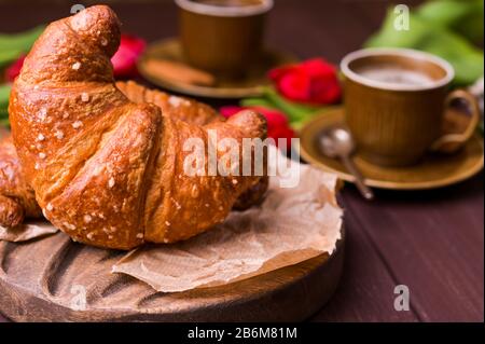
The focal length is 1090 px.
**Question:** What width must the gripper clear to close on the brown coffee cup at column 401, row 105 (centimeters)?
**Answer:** 8.8 cm

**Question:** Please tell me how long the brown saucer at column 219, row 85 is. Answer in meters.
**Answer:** 0.134 m

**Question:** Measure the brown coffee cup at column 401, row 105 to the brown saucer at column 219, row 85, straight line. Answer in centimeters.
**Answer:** 19.7 cm

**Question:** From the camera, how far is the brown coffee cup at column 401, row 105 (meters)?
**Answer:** 0.761 m

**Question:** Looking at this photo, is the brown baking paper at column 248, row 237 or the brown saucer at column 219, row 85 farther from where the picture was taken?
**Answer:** the brown saucer

